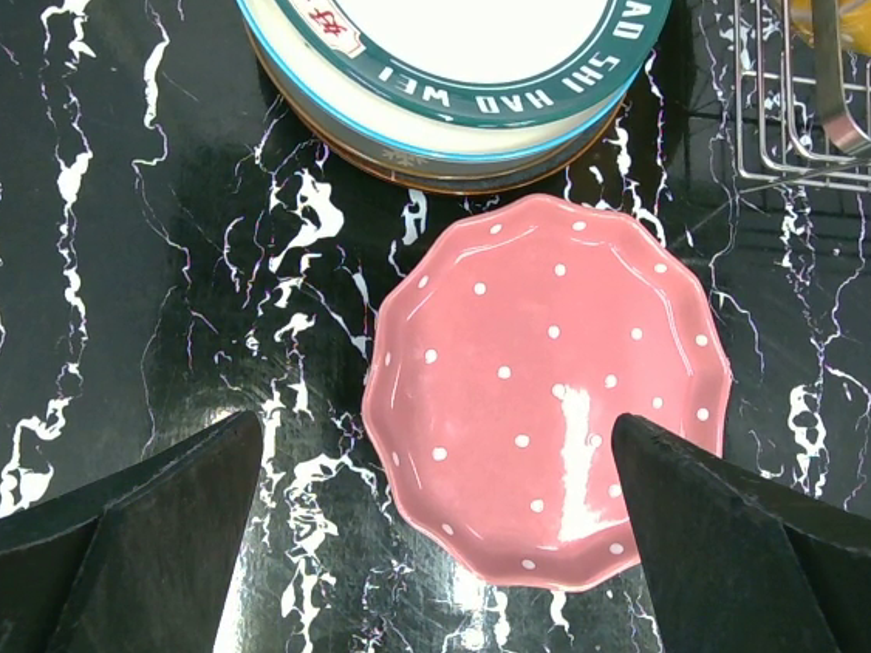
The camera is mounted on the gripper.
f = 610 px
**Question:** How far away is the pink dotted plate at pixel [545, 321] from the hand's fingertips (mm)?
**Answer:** 178 mm

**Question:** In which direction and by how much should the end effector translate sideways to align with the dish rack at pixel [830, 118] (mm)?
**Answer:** Right by 169 mm

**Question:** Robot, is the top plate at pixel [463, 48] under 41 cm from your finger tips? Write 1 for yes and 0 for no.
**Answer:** 1

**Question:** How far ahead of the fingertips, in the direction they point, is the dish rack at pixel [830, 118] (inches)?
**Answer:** 6.6 in

